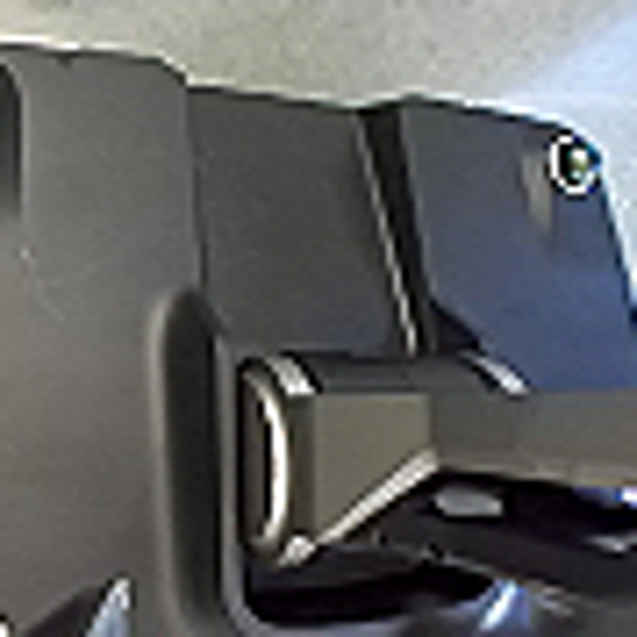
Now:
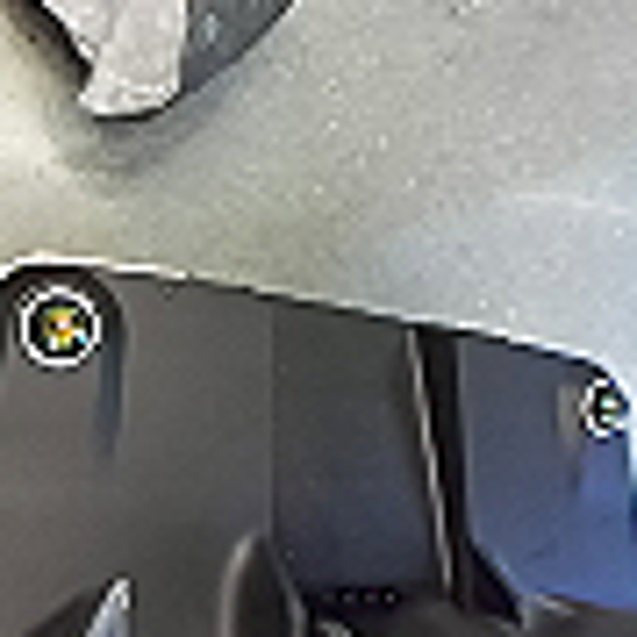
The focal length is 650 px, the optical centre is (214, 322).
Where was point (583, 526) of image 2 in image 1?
[558, 279]
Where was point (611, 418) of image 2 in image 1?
[582, 174]
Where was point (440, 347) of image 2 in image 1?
[381, 121]
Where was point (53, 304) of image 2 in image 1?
out of view
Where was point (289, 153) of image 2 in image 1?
out of view
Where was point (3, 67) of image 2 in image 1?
out of view
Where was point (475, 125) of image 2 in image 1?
out of view
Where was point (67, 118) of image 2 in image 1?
out of view
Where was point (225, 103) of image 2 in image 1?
out of view
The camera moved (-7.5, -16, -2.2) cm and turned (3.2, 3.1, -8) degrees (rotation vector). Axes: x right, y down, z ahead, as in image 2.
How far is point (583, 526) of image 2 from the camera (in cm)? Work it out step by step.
Same point in image 1: (558, 279)
Lens distortion: small
With the camera's turn undone = (558, 279) rotated by (-3.2, -3.1, 8) degrees = (514, 360)
Shift in y = 360 - 526 = -166 px
Pixels from centre = 360 - 322 = 38 px
Depth = (focal length × move down - pixels from centre × move ahead) / shift = (650 × (-16) - 38 × (-2.2)) / (-166) = (-10400 - (-83.6)) / (-166) = -10316.4 / (-166) = 62.1 cm
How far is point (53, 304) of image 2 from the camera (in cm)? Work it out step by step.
Same point in image 1: out of view, so can't triangulate
Depth ≈ 44.9 cm
